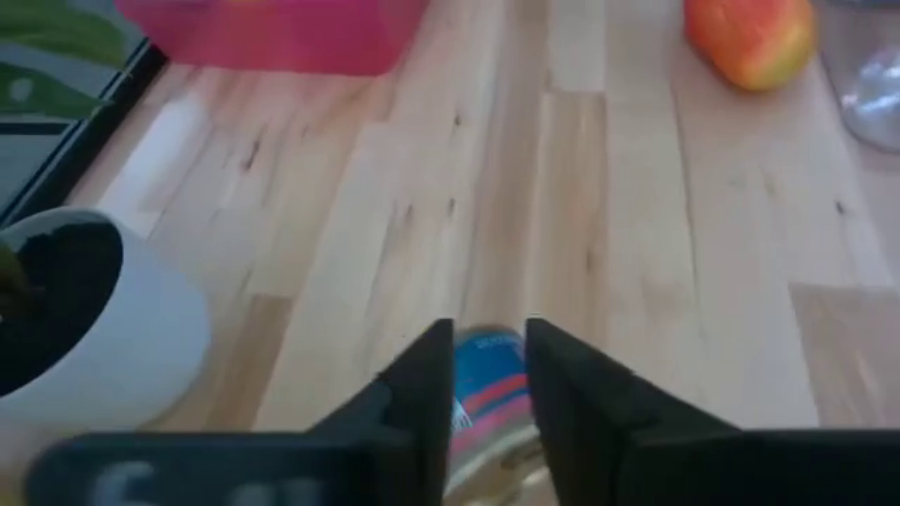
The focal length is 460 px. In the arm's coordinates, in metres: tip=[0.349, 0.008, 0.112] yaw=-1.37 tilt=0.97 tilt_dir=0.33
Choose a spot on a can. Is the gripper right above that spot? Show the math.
Can: at (495, 465)
Spot straight below the gripper: (510, 397)
Gap right in the image ~ -0.006 m
Gap up in the image ~ -0.019 m
Image right, in the arm's axes = (cos(yaw), sin(yaw)) = (cos(-1.37), sin(-1.37)) = (0.199, -0.980)
Image up, in the arm's axes = (-sin(yaw), cos(yaw)) = (0.980, 0.199)
Move = gap right * image right + gap up * image up = -0.006 * (0.199, -0.980) + (-0.019) * (0.980, 0.199) = (-0.020, 0.002) m
Goal = tip + move = (0.349, 0.008) + (-0.020, 0.002) = (0.329, 0.010) m
Length of the move = sqrt((-0.020)**2 + 0.002**2) = 0.02010 m
Lined up (within 0.02 m)? 0.02010 >= 0.02, so no
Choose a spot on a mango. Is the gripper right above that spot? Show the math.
Mango: at (751, 35)
Spot straight below the gripper: (510, 397)
Gap right in the image ~ 0.154 m
Gap up in the image ~ 0.212 m
Image right, in the arm's axes = (cos(yaw), sin(yaw)) = (cos(-1.37), sin(-1.37)) = (0.199, -0.980)
Image up, in the arm's axes = (-sin(yaw), cos(yaw)) = (0.980, 0.199)
Move = gap right * image right + gap up * image up = 0.154 * (0.199, -0.980) + 0.212 * (0.980, 0.199) = (0.238, -0.109) m
Goal = tip + move = (0.349, 0.008) + (0.238, -0.109) = (0.587, -0.101) m
Length of the move = sqrt(0.238**2 + (-0.109)**2) = 0.262 m
Lined up (within 0.02 m)? 0.262 >= 0.02, so no
